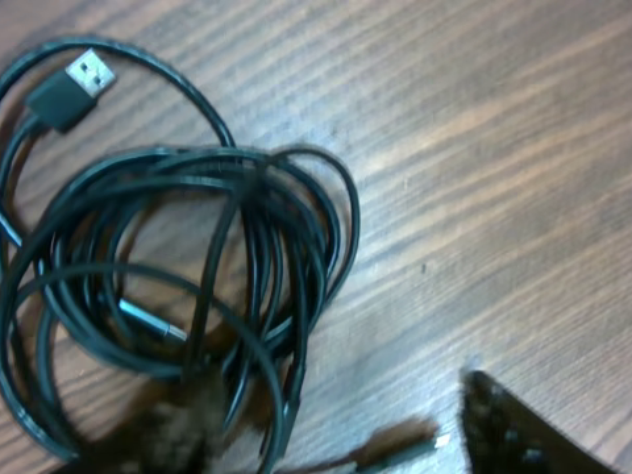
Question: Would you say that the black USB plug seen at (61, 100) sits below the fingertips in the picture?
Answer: No.

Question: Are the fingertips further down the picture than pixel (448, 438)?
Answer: No.

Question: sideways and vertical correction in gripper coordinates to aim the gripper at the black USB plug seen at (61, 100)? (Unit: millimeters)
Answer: 107 mm left, 49 mm up.

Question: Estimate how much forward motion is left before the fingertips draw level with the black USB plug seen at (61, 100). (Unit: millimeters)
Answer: 93 mm.

